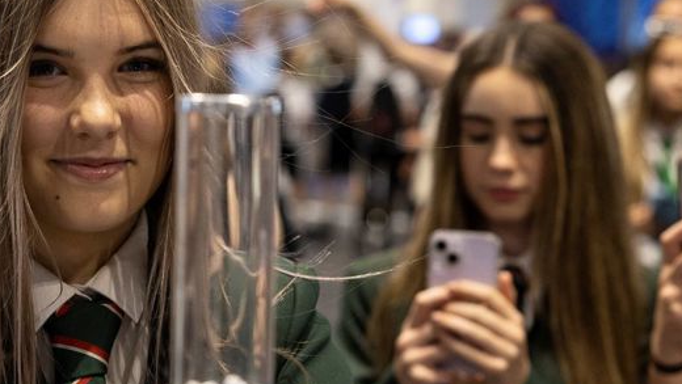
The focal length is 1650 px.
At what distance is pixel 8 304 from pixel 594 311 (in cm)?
132

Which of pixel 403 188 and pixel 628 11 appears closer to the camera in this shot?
pixel 628 11

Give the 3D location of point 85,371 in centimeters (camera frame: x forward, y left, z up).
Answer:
(139, 22, -15)

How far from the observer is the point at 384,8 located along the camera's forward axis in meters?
11.0

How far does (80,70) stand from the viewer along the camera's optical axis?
1.35 meters

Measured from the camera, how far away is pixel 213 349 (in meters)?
0.93

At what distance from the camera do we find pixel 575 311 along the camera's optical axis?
253 cm

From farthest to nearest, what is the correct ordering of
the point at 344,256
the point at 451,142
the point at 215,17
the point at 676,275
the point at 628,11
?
the point at 344,256, the point at 628,11, the point at 451,142, the point at 676,275, the point at 215,17

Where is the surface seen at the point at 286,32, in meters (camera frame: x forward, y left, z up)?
(1.93, 0.06, 0.19)

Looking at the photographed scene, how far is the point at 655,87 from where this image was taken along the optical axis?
5.64 m

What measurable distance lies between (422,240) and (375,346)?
19cm

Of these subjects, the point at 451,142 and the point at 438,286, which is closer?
the point at 438,286

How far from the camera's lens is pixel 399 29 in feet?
37.7

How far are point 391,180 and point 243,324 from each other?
1197 cm

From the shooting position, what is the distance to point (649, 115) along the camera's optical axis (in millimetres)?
5637

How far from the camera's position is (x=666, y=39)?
5.74 meters

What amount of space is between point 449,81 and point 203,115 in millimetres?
1814

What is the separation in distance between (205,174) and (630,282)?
1.74m

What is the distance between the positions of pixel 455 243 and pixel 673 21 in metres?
3.93

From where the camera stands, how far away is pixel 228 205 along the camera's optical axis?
900 mm

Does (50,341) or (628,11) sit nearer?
(50,341)

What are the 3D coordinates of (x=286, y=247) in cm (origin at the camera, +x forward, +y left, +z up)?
(180, 6, -6)

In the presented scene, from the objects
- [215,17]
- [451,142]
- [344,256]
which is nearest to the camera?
[215,17]
